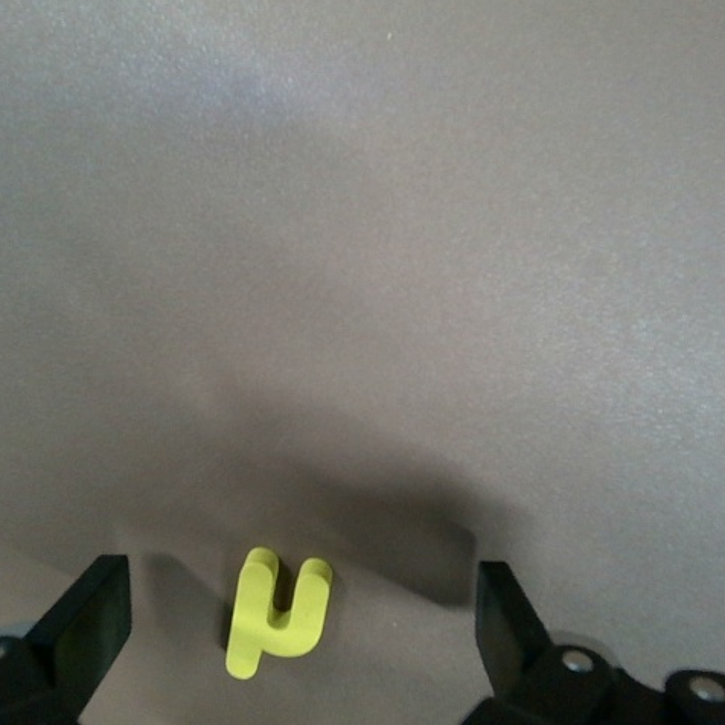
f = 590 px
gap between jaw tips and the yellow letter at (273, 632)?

0.021 m

